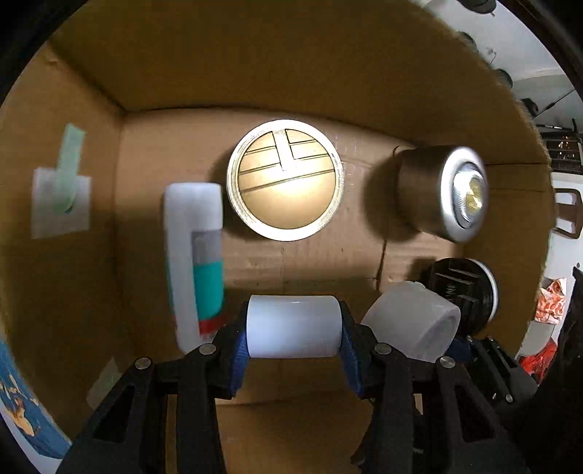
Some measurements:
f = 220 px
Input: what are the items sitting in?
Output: an open cardboard box
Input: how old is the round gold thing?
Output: Can't tell its age from a photo.
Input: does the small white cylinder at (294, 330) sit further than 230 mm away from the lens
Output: No.
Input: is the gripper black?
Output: Yes, the gripper is black.
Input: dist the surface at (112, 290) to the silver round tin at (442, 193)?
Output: About 212 mm.
